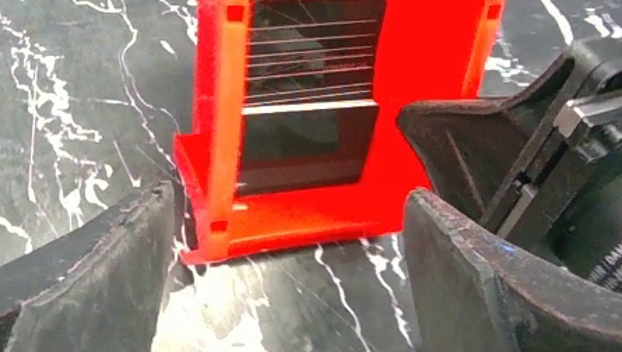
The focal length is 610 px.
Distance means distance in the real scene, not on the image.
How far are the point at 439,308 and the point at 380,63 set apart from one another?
208mm

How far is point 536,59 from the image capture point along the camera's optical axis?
0.457 m

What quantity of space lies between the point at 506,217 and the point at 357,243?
0.463 feet

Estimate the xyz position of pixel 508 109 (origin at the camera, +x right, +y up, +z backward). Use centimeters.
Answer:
(7.1, 2.4, -21.7)

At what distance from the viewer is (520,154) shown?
0.692 feet

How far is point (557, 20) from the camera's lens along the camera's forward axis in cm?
48.3

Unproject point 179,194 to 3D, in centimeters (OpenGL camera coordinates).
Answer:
(-7.1, -1.0, -32.6)

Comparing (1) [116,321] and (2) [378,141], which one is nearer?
(1) [116,321]

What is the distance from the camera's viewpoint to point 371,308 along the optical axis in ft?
1.119

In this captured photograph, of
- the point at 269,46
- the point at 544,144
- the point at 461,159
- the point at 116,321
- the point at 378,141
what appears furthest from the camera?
the point at 378,141

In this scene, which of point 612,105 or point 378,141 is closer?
point 612,105

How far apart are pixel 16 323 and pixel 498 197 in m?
0.184

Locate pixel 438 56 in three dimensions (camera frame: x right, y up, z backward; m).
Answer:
(0.057, 0.054, -0.271)

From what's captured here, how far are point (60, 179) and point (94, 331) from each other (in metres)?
0.236

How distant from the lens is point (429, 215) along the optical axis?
12.3 cm

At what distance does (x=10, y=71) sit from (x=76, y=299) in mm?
275

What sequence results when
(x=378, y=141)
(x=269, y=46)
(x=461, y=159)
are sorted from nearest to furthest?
(x=461, y=159), (x=269, y=46), (x=378, y=141)

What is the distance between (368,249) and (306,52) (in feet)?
0.406

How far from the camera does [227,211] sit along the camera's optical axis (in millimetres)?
243

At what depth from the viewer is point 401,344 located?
340mm

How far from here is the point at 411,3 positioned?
279 millimetres

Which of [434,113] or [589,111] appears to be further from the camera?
[434,113]

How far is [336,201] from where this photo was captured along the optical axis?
1.046 feet
